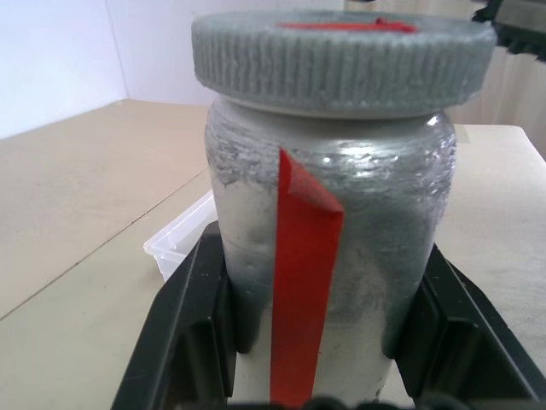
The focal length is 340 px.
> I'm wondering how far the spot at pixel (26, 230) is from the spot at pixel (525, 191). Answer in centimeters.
roughly 51.0cm
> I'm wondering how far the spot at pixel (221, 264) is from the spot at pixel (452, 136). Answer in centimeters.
roughly 5.0cm
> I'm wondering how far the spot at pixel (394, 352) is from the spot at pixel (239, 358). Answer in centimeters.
roughly 3.4cm
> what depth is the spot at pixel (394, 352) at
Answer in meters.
It's about 0.074m away.
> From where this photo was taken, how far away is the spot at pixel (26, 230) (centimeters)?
The camera is 31.5cm from the spot at pixel (26, 230).
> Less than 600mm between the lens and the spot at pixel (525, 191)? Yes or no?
yes
